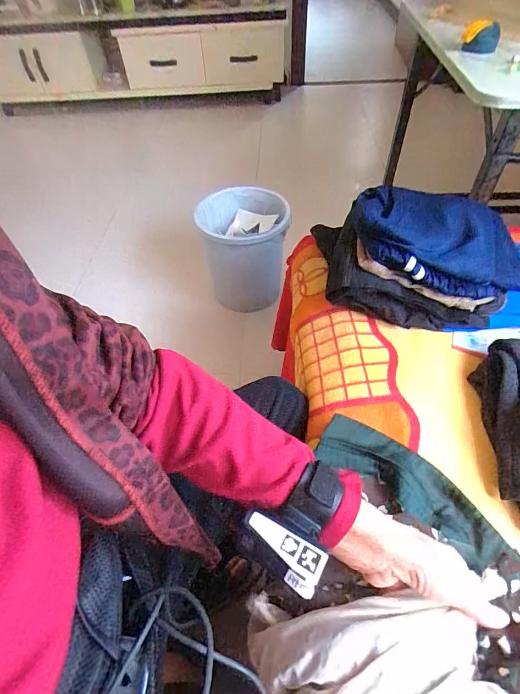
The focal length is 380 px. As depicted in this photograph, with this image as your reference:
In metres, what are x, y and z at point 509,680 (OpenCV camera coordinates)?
(0.191, 0.256, 0.288)

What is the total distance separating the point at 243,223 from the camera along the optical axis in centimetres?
116.5

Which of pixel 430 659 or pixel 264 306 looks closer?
pixel 430 659

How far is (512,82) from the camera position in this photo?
25.70 inches

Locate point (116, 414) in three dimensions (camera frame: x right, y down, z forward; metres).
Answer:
(-0.105, 0.050, 0.277)

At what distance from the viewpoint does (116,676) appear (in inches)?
10.86

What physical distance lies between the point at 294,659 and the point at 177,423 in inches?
9.49

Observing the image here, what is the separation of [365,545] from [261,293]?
0.93 meters

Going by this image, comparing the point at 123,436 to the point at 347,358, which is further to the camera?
the point at 347,358

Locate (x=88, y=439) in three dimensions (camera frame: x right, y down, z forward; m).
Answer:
(-0.117, 0.063, 0.256)

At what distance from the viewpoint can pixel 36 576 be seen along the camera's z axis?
218 millimetres

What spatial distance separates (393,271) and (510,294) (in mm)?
191

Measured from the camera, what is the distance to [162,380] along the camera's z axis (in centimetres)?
31.0

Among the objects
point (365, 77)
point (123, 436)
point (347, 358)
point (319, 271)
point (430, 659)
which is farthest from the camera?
point (365, 77)

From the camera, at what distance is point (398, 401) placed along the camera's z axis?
50.9cm

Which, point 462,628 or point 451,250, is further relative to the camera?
point 451,250

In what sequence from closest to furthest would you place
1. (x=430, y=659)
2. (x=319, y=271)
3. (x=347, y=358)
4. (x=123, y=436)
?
1. (x=123, y=436)
2. (x=430, y=659)
3. (x=347, y=358)
4. (x=319, y=271)

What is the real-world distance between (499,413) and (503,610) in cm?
22.3

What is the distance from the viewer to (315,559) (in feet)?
0.90

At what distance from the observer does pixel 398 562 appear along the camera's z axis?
29.5cm

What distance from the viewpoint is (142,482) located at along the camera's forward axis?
0.28 m

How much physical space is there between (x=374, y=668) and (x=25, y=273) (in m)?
0.39

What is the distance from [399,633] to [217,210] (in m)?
1.10
